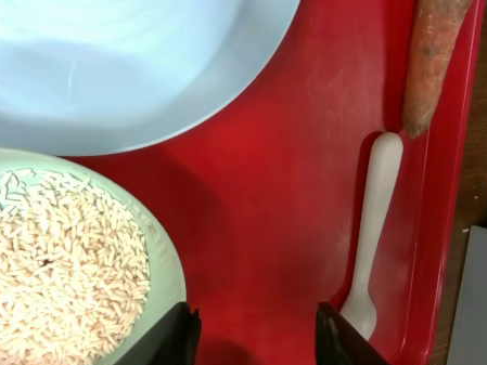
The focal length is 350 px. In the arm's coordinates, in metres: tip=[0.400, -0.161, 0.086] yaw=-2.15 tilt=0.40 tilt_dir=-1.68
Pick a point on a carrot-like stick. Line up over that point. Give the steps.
Carrot-like stick: at (423, 75)
Going straight down, the gripper lands at: (190, 215)
Gap right in the image: about 0.124 m
Gap up in the image: about 0.070 m
Image right, in the arm's axes = (cos(yaw), sin(yaw)) = (cos(-2.15), sin(-2.15)) = (-0.547, -0.837)
Image up, in the arm's axes = (-sin(yaw), cos(yaw)) = (0.837, -0.547)
Move = gap right * image right + gap up * image up = 0.124 * (-0.547, -0.837) + 0.070 * (0.837, -0.547) = (-0.009, -0.142) m
Goal = tip + move = (0.400, -0.161) + (-0.009, -0.142) = (0.391, -0.303) m
Length of the move = sqrt((-0.009)^2 + (-0.142)^2) = 0.142 m
Lined up to begin with (within 0.02 m)? 0.142 >= 0.02, so no
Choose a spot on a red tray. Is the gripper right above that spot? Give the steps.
Red tray: at (250, 185)
Going straight down, the gripper lands at: (190, 215)
Gap right in the image: about 0.032 m
Gap up in the image: about 0.014 m
Image right, in the arm's axes = (cos(yaw), sin(yaw)) = (cos(-2.15), sin(-2.15)) = (-0.547, -0.837)
Image up, in the arm's axes = (-sin(yaw), cos(yaw)) = (0.837, -0.547)
Move = gap right * image right + gap up * image up = 0.032 * (-0.547, -0.837) + 0.014 * (0.837, -0.547) = (-0.006, -0.034) m
Goal = tip + move = (0.400, -0.161) + (-0.006, -0.034) = (0.394, -0.195) m
Length of the move = sqrt((-0.006)^2 + (-0.034)^2) = 0.035 m
Lined up (within 0.02 m)? 0.035 >= 0.02, so no
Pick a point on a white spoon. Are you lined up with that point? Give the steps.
White spoon: at (358, 310)
Going straight down, the gripper lands at: (190, 215)
Gap right in the image: about 0.110 m
Gap up in the image: about -0.080 m
Image right, in the arm's axes = (cos(yaw), sin(yaw)) = (cos(-2.15), sin(-2.15)) = (-0.547, -0.837)
Image up, in the arm's axes = (-sin(yaw), cos(yaw)) = (0.837, -0.547)
Move = gap right * image right + gap up * image up = 0.110 * (-0.547, -0.837) + (-0.080) * (0.837, -0.547) = (-0.127, -0.048) m
Goal = tip + move = (0.400, -0.161) + (-0.127, -0.048) = (0.273, -0.209) m
Length of the move = sqrt((-0.127)^2 + (-0.048)^2) = 0.136 m
Lined up (within 0.02 m)? 0.136 >= 0.02, so no
